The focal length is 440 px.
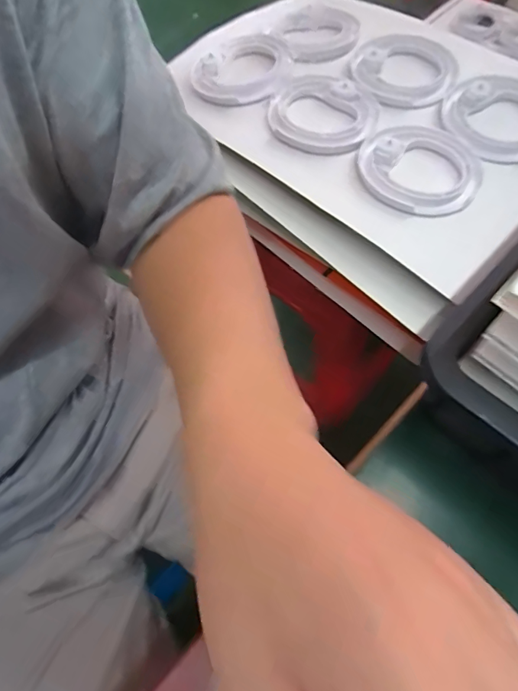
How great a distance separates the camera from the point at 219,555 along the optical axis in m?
0.146

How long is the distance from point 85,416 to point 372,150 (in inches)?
16.21

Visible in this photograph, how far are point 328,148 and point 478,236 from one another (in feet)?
0.634

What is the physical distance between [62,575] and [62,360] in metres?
0.204

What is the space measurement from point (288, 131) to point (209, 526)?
476 millimetres

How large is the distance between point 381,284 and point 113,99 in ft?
1.060

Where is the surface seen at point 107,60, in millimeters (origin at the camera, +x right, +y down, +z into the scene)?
(-72, -137, 209)

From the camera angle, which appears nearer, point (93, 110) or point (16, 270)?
point (93, 110)

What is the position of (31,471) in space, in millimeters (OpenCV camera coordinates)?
(-187, 104, 359)

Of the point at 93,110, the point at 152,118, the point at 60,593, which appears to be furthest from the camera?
the point at 60,593

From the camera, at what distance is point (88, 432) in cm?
39.2

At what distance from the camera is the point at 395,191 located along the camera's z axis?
466 mm

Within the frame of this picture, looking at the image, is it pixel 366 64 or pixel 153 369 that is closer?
pixel 153 369

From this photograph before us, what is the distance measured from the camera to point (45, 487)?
1.210ft

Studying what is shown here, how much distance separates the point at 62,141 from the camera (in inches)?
8.80

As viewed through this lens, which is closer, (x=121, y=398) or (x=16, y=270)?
(x=16, y=270)

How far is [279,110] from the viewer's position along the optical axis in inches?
20.58

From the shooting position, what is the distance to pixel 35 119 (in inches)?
8.21

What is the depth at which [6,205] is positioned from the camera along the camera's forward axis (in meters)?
0.217

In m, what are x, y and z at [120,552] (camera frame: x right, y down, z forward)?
(-0.132, 0.198, 0.415)

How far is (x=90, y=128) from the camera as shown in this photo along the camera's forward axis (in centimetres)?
22.2

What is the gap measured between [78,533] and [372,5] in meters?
0.826

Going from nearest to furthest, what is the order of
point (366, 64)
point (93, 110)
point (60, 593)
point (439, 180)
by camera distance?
1. point (93, 110)
2. point (60, 593)
3. point (439, 180)
4. point (366, 64)
